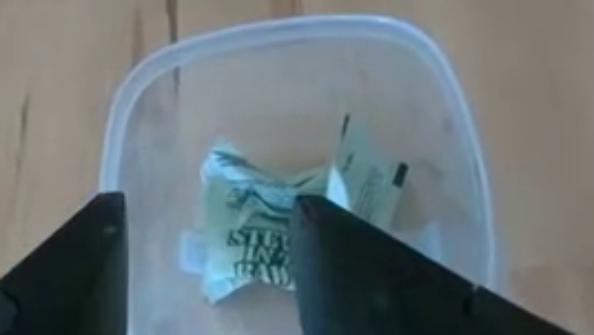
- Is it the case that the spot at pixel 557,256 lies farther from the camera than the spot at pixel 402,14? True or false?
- false
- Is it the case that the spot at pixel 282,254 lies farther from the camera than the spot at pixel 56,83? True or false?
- false
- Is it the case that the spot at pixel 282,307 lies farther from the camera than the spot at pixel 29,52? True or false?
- false
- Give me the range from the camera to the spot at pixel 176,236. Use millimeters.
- ~219 millimeters
